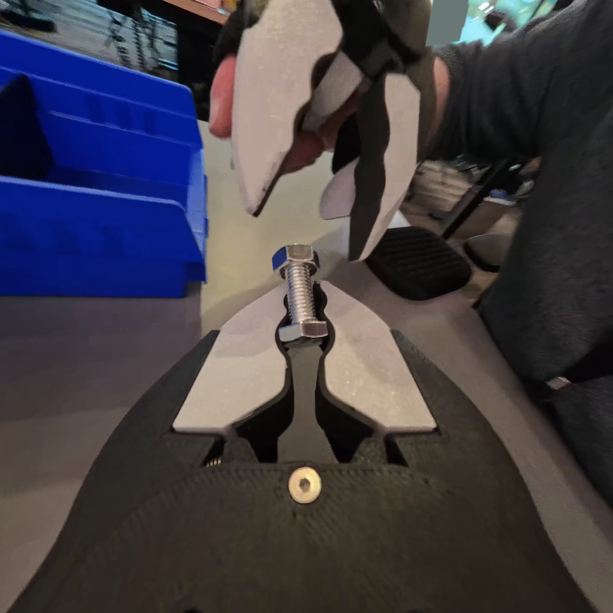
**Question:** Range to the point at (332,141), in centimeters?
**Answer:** That's 16.5 centimeters.

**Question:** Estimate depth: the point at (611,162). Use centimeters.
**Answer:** It's roughly 21.6 centimeters from the lens.

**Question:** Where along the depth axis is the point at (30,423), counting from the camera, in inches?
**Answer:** The point at (30,423) sits about 5.8 inches away.

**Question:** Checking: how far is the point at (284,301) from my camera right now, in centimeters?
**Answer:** The camera is 11.0 centimeters from the point at (284,301).

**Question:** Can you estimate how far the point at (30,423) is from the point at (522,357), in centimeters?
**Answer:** roughly 42.3 centimeters

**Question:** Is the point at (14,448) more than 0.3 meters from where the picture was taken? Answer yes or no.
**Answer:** No.

